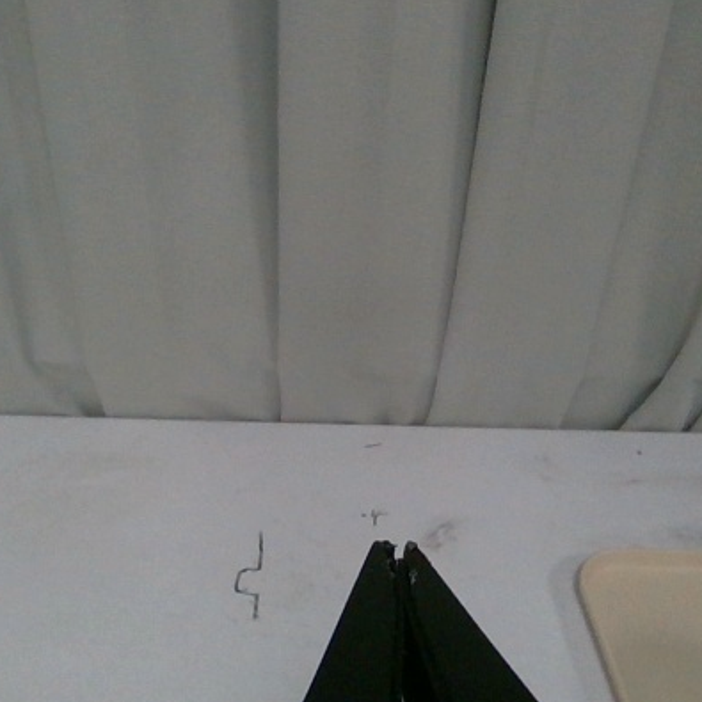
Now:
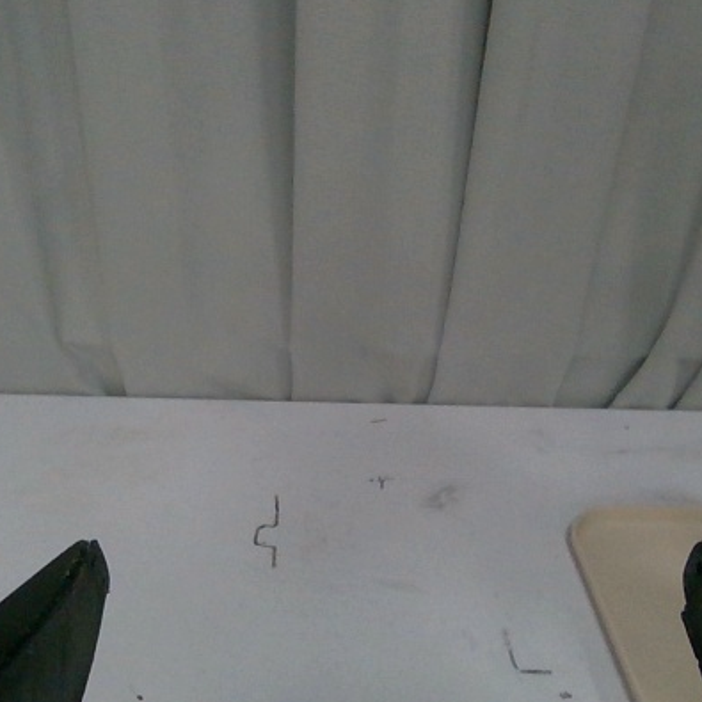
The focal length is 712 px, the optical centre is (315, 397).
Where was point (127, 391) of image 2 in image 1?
[105, 412]
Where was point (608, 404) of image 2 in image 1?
[620, 426]
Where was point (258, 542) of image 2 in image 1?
[239, 589]
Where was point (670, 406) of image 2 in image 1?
[687, 427]
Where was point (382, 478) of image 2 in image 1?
[376, 513]
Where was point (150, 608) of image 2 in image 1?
[118, 668]
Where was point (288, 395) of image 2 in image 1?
[277, 416]
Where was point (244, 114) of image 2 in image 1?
[222, 120]
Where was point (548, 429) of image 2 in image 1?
[554, 454]
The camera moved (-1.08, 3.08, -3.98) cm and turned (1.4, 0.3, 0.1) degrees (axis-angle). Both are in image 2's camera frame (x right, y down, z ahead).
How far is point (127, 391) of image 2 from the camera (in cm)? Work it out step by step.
In image 1: (105, 412)
Lens distortion: small
Corrected for the turn = (105, 412) rotated by (-1.4, -0.3, -0.1) degrees = (101, 430)
Disparity in y = 430 - 391 = 39 px
Pixels from centre = 430 - 397 = 33 px
Depth = (focal length × move down - pixels from centre × move ahead) / disparity = (712 × 3.08 - 33 × (-3.98)) / 39 = (2192.96 - (-131.34)) / 39 = 2324.3 / 39 = 59.6 cm
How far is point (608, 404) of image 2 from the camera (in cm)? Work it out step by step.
In image 1: (620, 426)
Lens distortion: small
Corrected for the turn = (620, 426) rotated by (-1.4, -0.3, -0.1) degrees = (616, 443)
Disparity in y = 443 - 404 = 39 px
Pixels from centre = 443 - 397 = 46 px
Depth = (focal length × move down - pixels from centre × move ahead) / disparity = (712 × 3.08 - 46 × (-3.98)) / 39 = (2192.96 - (-183.08)) / 39 = 2376.04 / 39 = 60.9 cm
